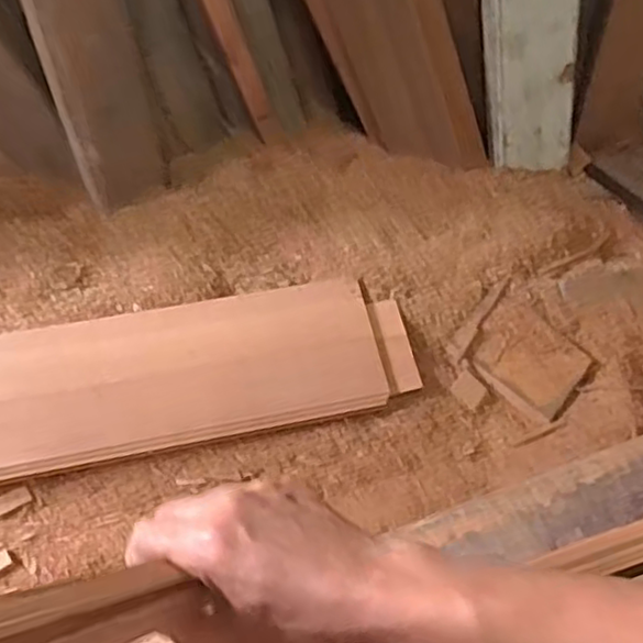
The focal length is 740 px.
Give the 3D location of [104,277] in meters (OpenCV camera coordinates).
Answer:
(-0.301, -0.057, 1.082)

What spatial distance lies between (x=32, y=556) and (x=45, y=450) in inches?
5.20

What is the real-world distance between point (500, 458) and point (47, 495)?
0.59 metres

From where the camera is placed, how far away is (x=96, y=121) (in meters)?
1.06

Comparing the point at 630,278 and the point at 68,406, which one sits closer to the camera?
the point at 68,406

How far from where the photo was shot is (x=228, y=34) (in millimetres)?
1084

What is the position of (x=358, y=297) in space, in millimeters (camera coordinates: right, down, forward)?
(53, -31, 1043)

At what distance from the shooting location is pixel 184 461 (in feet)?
3.13

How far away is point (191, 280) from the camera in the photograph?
1.07 meters

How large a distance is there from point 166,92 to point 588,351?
733 millimetres

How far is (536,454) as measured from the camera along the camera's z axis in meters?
0.99

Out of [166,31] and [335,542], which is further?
[166,31]

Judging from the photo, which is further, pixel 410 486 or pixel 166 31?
pixel 166 31

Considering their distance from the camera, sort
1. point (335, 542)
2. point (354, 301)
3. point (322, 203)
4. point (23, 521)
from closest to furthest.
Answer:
point (335, 542) → point (23, 521) → point (354, 301) → point (322, 203)

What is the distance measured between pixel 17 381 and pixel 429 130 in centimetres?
70.0

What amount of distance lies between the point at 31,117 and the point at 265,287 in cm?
39.9

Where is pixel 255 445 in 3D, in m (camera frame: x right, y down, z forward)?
(-0.085, 0.163, 0.960)

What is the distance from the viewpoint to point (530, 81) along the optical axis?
1.17 m

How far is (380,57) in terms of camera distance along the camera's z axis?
3.615ft

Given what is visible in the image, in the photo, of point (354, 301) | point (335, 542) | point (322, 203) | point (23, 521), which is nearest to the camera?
point (335, 542)

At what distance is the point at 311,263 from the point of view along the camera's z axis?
110.8 cm

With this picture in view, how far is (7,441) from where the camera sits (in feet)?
3.09

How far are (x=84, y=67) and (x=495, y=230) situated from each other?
0.60 metres
